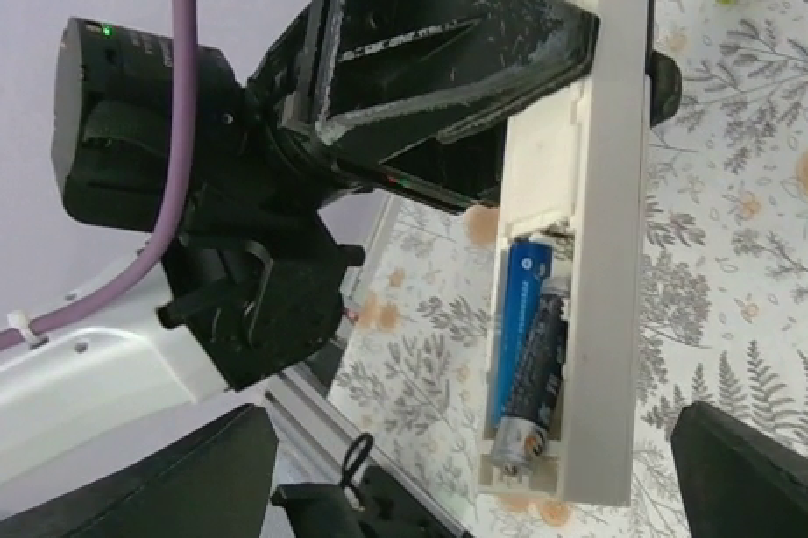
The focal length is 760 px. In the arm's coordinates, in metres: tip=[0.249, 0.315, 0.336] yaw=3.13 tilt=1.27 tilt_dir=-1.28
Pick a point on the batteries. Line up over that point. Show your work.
Batteries: at (519, 337)
Going straight down, the gripper lands at: (510, 426)
Gap right in the image ~ -0.001 m
Gap up in the image ~ 0.020 m
Image right, in the arm's axes = (cos(yaw), sin(yaw)) = (cos(3.13), sin(3.13)) = (-1.000, 0.012)
Image up, in the arm's axes = (-sin(yaw), cos(yaw)) = (-0.012, -1.000)
Move = gap right * image right + gap up * image up = -0.001 * (-1.000, 0.012) + 0.020 * (-0.012, -1.000) = (0.001, -0.020) m
New position = tip + move = (0.249, 0.315) + (0.001, -0.020) = (0.250, 0.295) m
Length of the move = sqrt(0.001**2 + (-0.020)**2) = 0.02002 m
Lined up before the move (within 0.02 m)? 0.02002 >= 0.02, so no
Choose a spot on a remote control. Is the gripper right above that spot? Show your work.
Remote control: at (612, 162)
Going straight down, the gripper lands at: (510, 426)
Gap right in the image ~ 0.020 m
Gap up in the image ~ 0.056 m
Image right, in the arm's axes = (cos(yaw), sin(yaw)) = (cos(3.13), sin(3.13)) = (-1.000, 0.012)
Image up, in the arm's axes = (-sin(yaw), cos(yaw)) = (-0.012, -1.000)
Move = gap right * image right + gap up * image up = 0.020 * (-1.000, 0.012) + 0.056 * (-0.012, -1.000) = (-0.021, -0.056) m
New position = tip + move = (0.249, 0.315) + (-0.021, -0.056) = (0.228, 0.259) m
Length of the move = sqrt((-0.021)**2 + (-0.056)**2) = 0.060 m
Lined up (within 0.02 m)? 0.060 >= 0.02, so no
